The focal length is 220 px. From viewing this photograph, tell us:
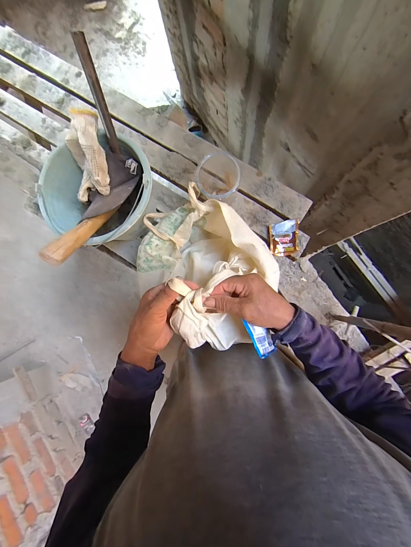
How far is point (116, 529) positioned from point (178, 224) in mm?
450

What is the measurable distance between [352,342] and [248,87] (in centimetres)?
136.7

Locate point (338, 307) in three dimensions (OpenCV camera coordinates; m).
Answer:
(0.778, 0.200, 1.268)

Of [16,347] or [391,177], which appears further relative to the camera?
[16,347]

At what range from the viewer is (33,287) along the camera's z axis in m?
1.52

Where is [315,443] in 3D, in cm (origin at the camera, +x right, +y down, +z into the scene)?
(10.4, 15.9, 20.4)

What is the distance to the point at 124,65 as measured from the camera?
1620 mm

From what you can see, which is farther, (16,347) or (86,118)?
(16,347)

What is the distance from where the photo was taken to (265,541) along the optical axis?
143 millimetres

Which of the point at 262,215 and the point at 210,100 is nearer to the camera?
the point at 262,215

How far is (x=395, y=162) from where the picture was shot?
47.7 centimetres

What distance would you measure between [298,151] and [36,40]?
237.5 centimetres

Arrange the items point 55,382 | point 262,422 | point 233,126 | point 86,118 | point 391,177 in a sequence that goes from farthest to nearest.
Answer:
point 55,382 > point 233,126 > point 391,177 > point 86,118 > point 262,422

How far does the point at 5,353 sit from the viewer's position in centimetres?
148.7

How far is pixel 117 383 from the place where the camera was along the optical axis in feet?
1.09

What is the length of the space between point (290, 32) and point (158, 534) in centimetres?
88.7

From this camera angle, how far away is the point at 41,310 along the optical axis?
1521mm

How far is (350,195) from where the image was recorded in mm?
649

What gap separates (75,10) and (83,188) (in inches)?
95.66

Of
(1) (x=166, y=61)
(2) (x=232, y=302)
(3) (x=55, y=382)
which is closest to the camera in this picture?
(2) (x=232, y=302)

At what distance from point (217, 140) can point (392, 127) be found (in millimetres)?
1142

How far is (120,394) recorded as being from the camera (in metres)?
0.33

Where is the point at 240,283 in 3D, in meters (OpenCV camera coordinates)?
(0.053, 0.014, 0.328)
